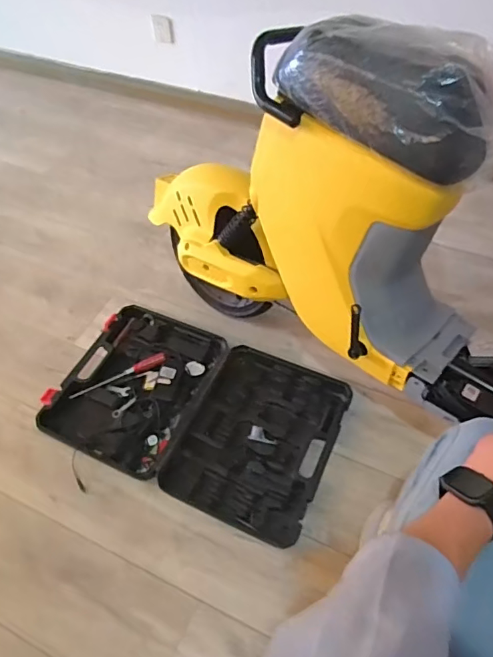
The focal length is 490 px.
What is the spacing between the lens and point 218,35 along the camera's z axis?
1.75 meters

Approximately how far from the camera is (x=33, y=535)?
3.375 feet

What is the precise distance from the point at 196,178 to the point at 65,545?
850mm

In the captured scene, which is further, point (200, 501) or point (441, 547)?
point (200, 501)

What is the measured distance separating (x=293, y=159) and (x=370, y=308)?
30.5 centimetres

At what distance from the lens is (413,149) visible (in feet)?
2.40

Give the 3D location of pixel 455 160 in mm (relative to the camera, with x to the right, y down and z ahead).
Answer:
(308, -248, 720)

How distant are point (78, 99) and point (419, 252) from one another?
159.7cm

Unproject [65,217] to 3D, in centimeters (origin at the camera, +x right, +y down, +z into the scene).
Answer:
(-61.1, -37.4, 165.1)

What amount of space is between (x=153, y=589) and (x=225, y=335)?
2.065ft

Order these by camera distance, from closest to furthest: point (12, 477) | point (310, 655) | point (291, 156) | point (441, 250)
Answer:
point (310, 655) < point (291, 156) < point (12, 477) < point (441, 250)

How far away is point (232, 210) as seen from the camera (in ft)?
3.61

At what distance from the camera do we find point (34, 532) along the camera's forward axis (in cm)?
103.2

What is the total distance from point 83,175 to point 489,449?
1.62 metres

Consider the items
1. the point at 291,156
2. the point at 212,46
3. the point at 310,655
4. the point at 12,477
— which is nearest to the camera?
the point at 310,655

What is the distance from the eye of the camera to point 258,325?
1.34m

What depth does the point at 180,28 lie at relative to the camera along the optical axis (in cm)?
177.0

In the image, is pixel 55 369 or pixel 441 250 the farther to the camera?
pixel 441 250

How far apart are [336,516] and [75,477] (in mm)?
568

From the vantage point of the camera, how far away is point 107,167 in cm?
174.7

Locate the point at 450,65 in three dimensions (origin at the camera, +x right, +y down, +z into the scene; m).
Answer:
(0.276, -0.355, 0.660)

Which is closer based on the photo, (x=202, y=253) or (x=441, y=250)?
(x=202, y=253)

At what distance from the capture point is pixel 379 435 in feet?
3.66
